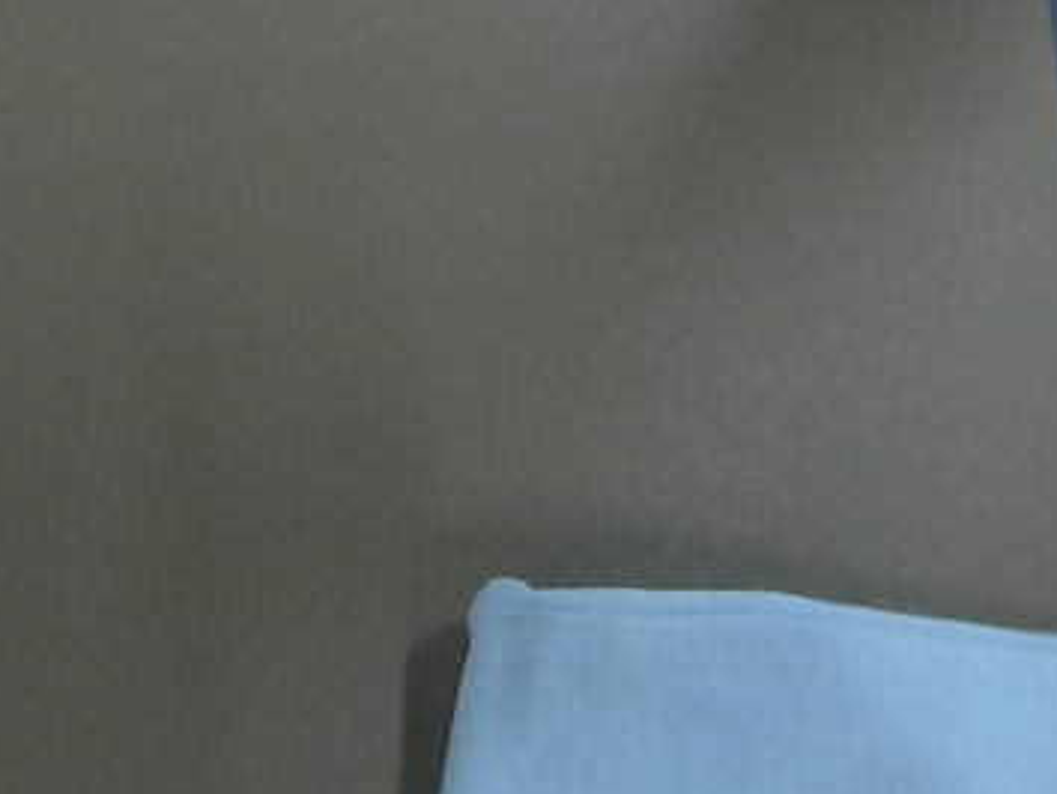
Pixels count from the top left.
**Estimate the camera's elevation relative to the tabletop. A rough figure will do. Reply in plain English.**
It's 242 mm up.

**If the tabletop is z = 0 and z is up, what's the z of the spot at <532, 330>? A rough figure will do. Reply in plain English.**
It's 0 mm up.

